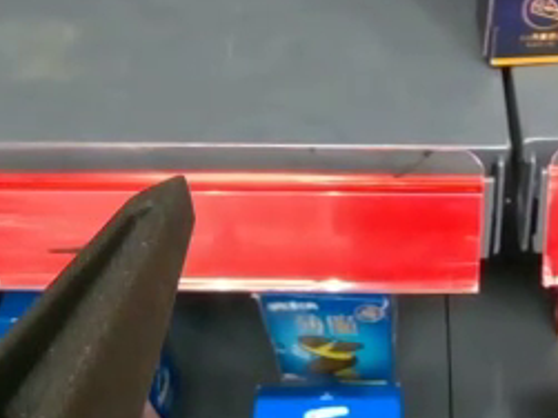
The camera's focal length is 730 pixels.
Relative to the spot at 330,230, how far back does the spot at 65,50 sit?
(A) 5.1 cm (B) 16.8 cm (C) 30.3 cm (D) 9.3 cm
A
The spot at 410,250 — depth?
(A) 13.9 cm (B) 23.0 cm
B
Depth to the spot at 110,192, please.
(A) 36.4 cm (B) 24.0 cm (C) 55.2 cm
B
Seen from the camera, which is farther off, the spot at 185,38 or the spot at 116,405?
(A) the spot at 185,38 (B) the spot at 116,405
A
